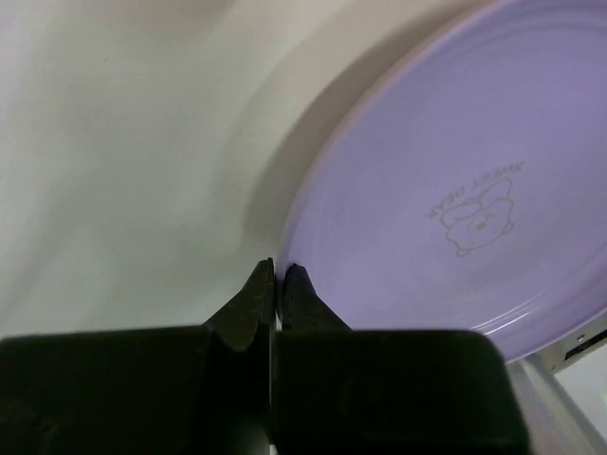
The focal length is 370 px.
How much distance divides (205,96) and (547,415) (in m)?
0.239

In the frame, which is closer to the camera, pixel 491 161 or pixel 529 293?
pixel 491 161

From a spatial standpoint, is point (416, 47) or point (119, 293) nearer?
point (416, 47)

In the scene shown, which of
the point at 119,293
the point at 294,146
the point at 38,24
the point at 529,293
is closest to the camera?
the point at 38,24

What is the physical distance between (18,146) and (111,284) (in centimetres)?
6.3

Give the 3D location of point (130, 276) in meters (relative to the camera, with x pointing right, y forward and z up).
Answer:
(-0.072, 0.152, -0.020)

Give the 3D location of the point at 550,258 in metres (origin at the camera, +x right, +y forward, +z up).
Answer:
(0.127, 0.192, -0.016)

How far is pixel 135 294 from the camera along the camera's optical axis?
15.8cm

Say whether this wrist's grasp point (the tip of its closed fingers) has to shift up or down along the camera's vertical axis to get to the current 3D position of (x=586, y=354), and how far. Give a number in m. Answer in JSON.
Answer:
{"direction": "down", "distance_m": 0.065}

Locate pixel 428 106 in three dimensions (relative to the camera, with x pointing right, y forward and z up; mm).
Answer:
(40, 122, 40)

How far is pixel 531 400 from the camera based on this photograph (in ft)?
0.700

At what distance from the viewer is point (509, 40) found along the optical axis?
11.3 centimetres

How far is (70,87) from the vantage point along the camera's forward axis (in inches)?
4.12

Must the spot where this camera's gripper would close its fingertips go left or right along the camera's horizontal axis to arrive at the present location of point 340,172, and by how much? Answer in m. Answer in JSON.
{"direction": "right", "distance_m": 0.019}

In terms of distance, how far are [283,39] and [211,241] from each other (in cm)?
7.9

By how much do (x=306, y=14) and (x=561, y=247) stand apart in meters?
0.171

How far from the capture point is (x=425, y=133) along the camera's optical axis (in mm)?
129

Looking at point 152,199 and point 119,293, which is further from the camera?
point 119,293

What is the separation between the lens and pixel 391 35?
0.112 m

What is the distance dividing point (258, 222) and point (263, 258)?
0.78 inches

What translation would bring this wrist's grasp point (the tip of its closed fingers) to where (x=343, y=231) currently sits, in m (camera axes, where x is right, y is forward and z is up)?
(0.021, 0.000, 0.017)

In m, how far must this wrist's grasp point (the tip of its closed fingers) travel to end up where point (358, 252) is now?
0.031

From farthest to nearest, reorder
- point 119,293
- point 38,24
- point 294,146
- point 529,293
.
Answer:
point 529,293 > point 119,293 > point 294,146 > point 38,24

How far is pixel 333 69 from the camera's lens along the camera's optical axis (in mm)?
115

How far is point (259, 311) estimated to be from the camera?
3.72 inches

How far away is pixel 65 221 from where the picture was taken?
5.14 inches
